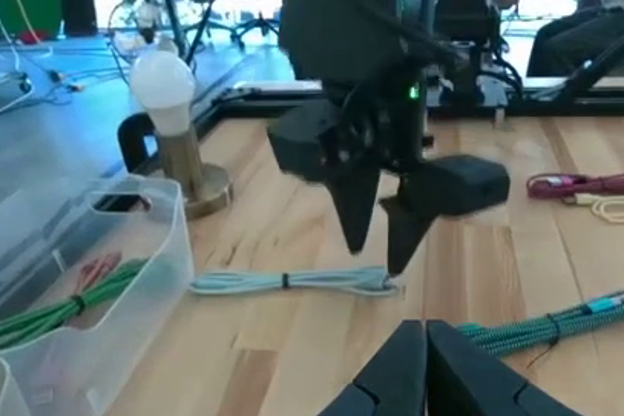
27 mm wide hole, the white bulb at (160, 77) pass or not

no

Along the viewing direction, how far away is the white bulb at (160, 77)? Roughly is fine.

Around 457 mm.

